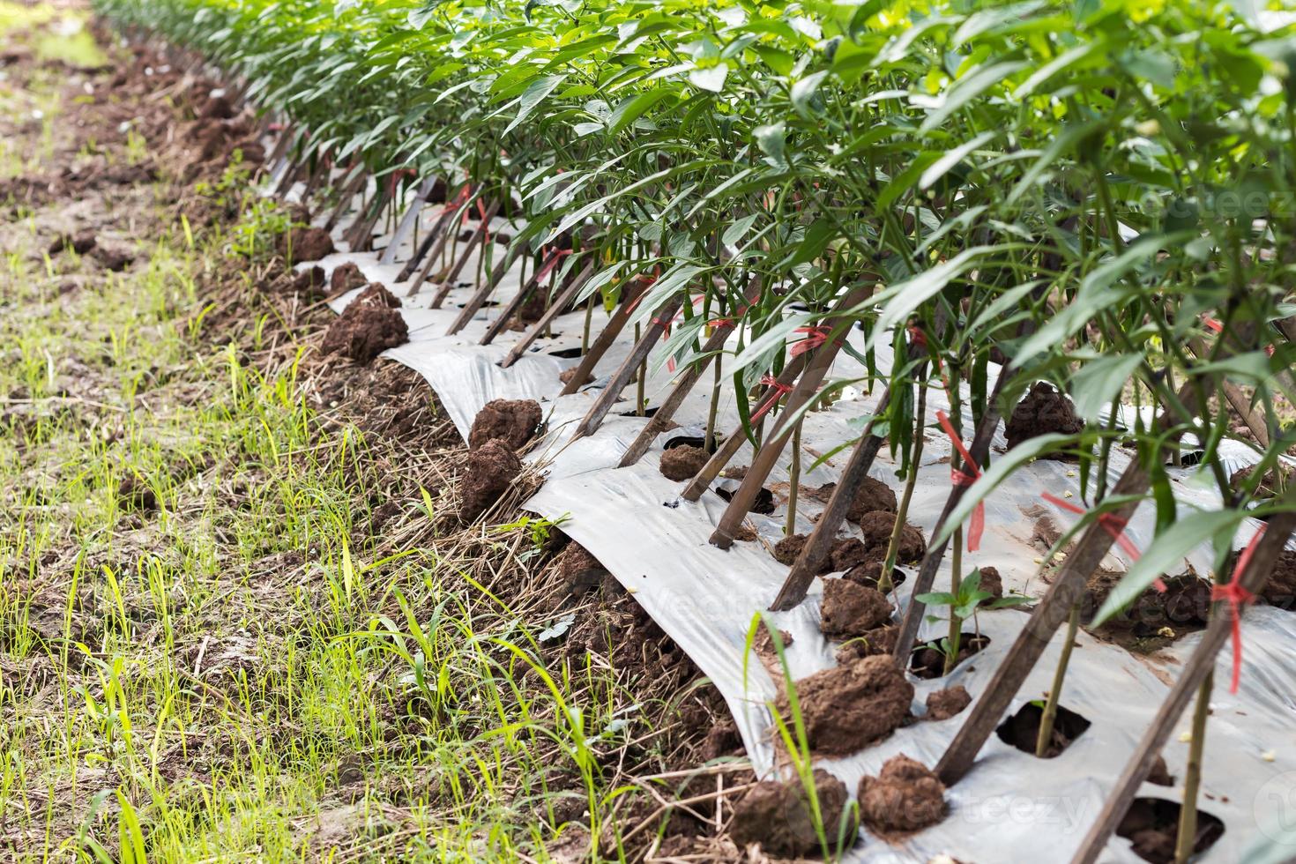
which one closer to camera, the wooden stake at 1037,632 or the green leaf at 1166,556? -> the green leaf
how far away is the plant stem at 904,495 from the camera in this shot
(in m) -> roughly 1.77 m
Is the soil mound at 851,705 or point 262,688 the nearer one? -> the soil mound at 851,705
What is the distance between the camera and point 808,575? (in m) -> roughly 1.78 m
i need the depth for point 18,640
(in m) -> roughly 2.09 m
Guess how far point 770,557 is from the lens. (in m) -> roughly 1.92 m
